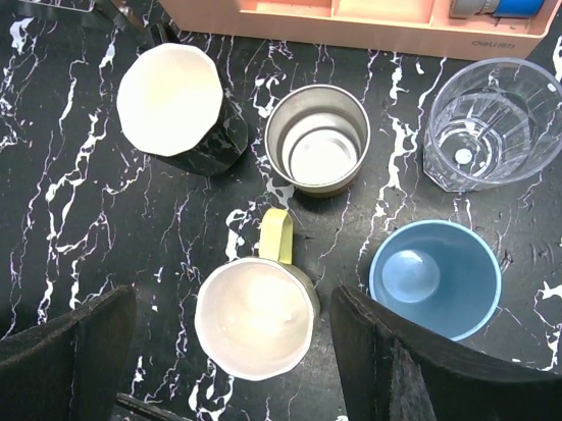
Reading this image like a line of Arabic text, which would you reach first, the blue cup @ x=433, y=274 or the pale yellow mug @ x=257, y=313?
The blue cup.
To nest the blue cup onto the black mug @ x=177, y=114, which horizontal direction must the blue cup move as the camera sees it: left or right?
Left.
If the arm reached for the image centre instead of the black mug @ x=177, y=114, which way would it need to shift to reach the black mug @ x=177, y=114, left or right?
Left.
